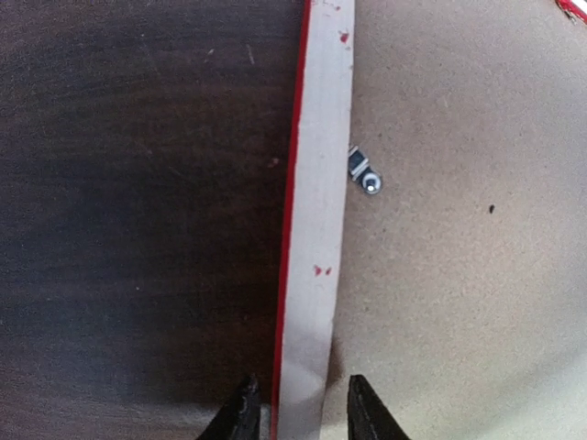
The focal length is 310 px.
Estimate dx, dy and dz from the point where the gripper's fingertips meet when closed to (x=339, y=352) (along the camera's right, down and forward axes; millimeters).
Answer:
(12, -10, 8)

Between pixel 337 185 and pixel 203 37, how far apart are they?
7.8 cm

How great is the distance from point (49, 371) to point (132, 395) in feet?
0.14

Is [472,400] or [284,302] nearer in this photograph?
[284,302]

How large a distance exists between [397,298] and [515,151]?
83 mm

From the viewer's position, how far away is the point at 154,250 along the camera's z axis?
100mm

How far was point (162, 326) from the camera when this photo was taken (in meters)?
0.10

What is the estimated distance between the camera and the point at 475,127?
0.10 meters

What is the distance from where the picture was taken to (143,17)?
0.09 meters

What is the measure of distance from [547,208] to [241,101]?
0.468ft

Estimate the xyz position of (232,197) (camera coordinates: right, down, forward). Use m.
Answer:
(-0.023, -0.011, 0.103)

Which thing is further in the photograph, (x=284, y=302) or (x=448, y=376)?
(x=448, y=376)

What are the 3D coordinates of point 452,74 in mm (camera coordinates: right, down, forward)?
(60, -62, 102)

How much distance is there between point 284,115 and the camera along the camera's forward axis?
4.12 inches

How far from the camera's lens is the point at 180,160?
10.0 cm

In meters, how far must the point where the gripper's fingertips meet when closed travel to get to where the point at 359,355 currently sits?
0.02

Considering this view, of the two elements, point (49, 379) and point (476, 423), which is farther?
point (476, 423)

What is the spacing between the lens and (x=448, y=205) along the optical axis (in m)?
0.10

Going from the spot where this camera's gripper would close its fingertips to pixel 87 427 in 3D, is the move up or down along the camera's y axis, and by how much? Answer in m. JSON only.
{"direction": "down", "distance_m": 0.037}

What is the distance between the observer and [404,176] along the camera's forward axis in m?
0.10

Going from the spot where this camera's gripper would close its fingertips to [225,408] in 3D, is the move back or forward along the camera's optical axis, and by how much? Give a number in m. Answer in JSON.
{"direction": "back", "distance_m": 0.023}

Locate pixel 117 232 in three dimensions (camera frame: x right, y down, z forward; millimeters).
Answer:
(-66, 1, 97)

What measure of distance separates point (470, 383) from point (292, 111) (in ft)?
0.45

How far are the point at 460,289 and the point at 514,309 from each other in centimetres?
3.7

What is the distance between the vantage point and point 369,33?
96 mm
